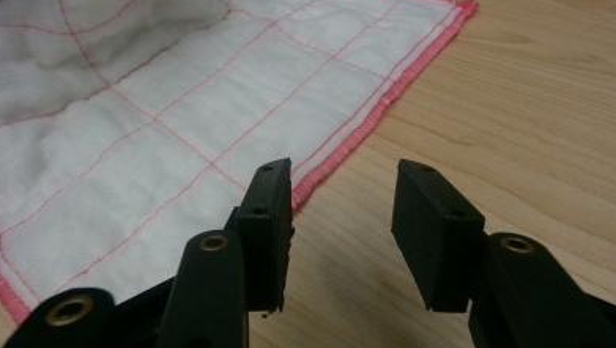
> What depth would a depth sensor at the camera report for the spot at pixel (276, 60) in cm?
~20.1 cm
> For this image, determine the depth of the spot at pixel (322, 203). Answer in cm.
~14.5 cm
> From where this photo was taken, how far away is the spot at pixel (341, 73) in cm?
~19.1 cm
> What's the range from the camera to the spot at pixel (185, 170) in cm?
~15.8 cm
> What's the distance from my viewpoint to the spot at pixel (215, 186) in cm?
~15.2 cm
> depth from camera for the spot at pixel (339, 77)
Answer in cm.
~18.9 cm
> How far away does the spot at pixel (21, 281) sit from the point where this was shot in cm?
~13.3 cm
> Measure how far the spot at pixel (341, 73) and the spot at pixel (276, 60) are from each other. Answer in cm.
~4.0 cm
